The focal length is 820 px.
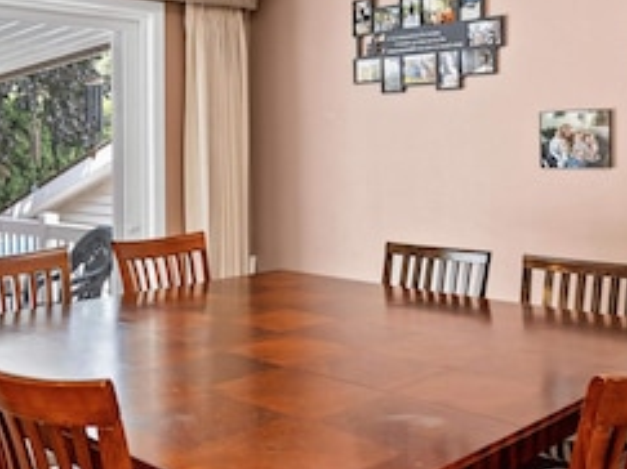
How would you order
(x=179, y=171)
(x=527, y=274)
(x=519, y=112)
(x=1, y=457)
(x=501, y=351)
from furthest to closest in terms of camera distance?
(x=179, y=171)
(x=519, y=112)
(x=527, y=274)
(x=501, y=351)
(x=1, y=457)

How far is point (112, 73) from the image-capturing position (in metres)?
3.90

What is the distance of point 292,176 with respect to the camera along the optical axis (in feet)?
13.9

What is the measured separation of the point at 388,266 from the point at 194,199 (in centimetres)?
134

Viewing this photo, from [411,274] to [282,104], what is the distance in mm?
1528

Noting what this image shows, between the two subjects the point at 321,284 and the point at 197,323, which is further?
the point at 321,284

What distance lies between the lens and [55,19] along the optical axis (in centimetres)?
360

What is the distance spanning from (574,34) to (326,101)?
1283mm

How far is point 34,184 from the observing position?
362 centimetres

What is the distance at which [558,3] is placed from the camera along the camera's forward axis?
3.18 m

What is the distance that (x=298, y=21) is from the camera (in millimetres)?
4119

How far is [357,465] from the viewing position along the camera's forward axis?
4.28ft

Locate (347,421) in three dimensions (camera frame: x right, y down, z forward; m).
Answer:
(0.06, 0.33, 1.51)

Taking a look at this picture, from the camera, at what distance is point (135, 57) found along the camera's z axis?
3.94 metres

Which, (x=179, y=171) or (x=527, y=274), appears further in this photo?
(x=179, y=171)

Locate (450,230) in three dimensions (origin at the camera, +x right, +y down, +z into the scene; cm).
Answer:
(58, -2, 360)

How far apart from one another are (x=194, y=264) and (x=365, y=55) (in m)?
1.36

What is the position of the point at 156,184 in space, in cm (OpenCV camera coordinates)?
(-78, -25, 398)

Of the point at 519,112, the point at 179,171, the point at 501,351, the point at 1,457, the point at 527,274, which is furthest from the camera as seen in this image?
the point at 179,171

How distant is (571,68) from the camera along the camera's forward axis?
10.4 ft

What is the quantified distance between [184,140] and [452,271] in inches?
66.6

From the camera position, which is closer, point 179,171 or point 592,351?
point 592,351

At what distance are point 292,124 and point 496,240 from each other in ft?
4.21
